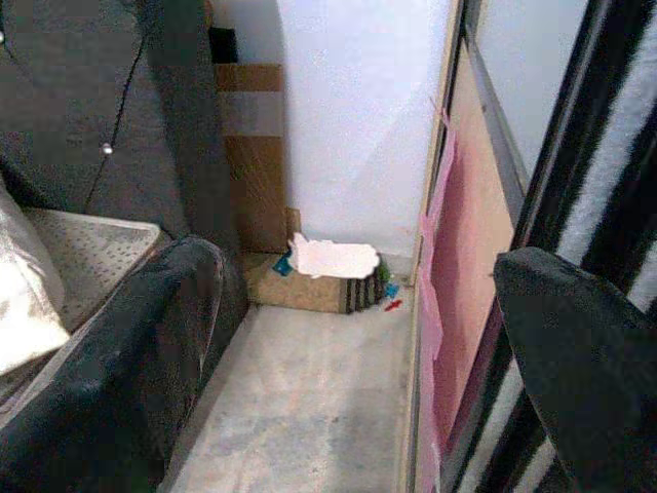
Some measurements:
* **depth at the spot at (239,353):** 1023 millimetres
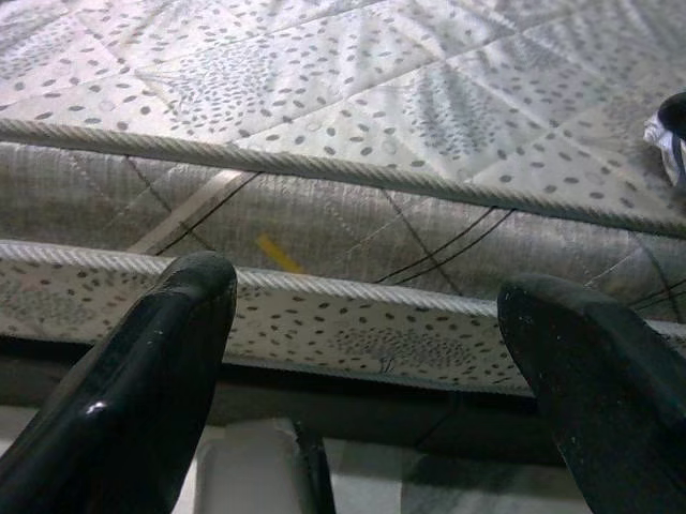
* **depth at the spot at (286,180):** 240 millimetres
